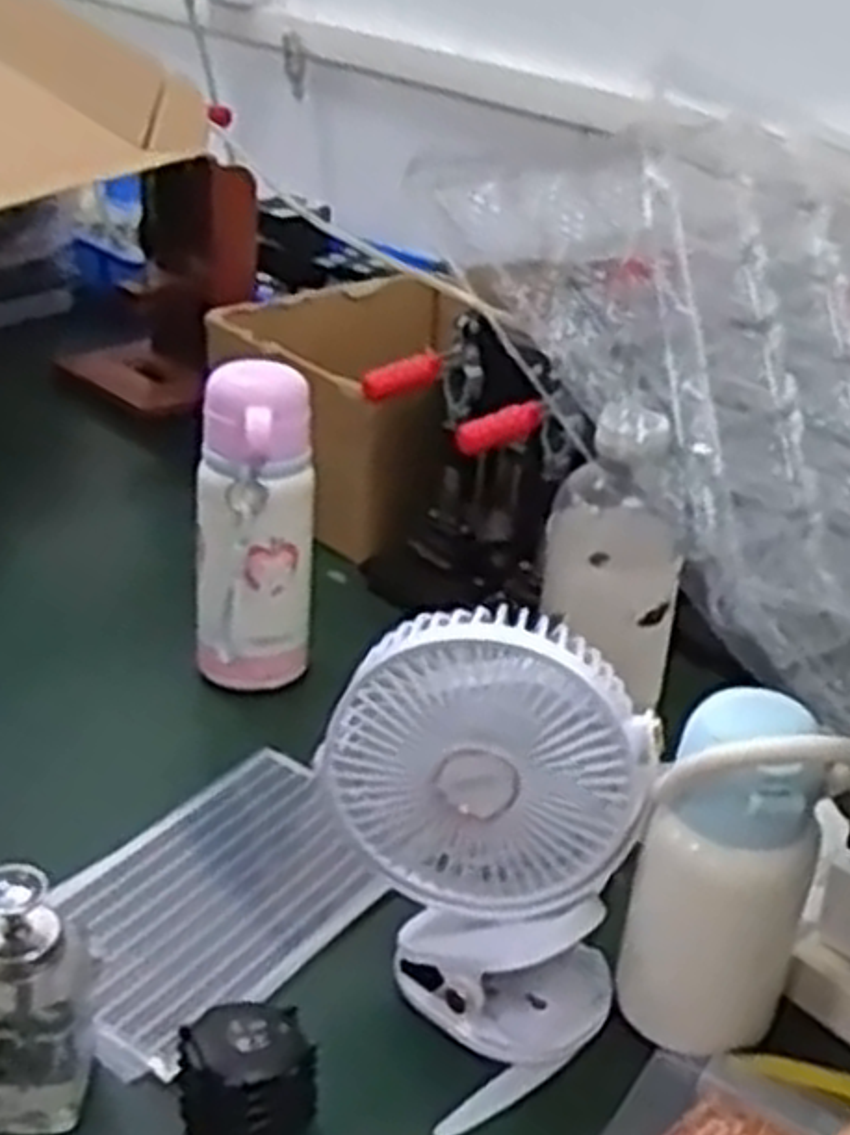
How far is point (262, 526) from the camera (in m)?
0.882
